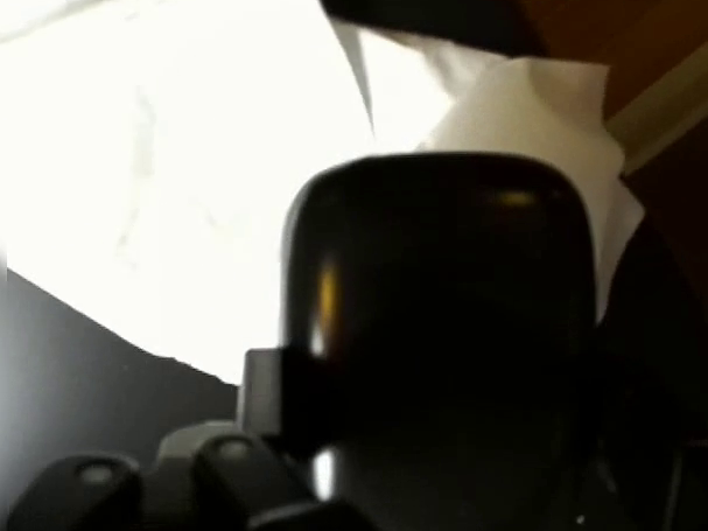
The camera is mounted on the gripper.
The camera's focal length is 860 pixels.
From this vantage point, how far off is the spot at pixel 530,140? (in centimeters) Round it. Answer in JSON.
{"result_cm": 23}
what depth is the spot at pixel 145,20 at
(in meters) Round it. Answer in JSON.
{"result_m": 0.22}
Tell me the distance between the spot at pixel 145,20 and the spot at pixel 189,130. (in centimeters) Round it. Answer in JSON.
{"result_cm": 3}
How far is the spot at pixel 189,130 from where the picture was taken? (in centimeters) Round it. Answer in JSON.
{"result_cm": 22}
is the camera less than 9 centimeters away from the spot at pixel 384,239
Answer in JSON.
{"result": false}
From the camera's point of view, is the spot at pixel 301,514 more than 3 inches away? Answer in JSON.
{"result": true}
